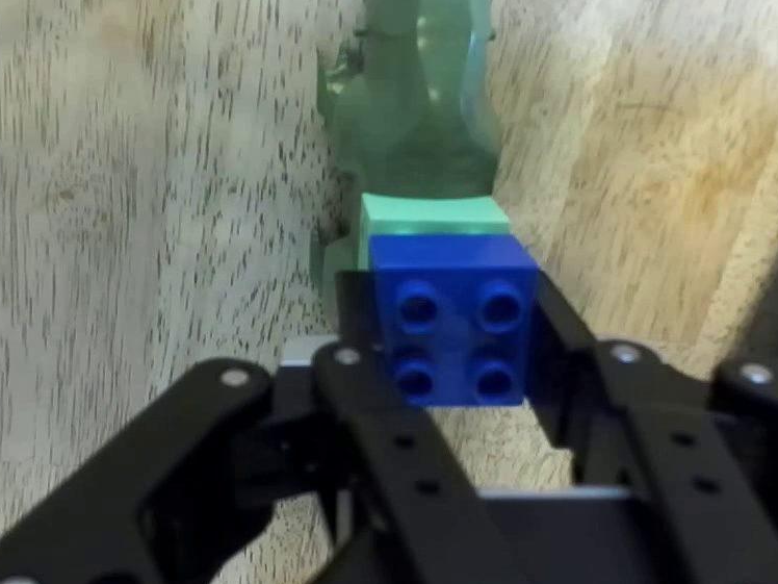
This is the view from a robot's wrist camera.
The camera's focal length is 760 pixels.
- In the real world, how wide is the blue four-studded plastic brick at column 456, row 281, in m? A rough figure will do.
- 0.03 metres
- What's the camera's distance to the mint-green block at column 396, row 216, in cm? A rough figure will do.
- 17 centimetres
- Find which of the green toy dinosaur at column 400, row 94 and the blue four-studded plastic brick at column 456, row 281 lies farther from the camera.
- The green toy dinosaur
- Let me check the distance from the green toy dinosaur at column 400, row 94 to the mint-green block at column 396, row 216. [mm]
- 29 millimetres
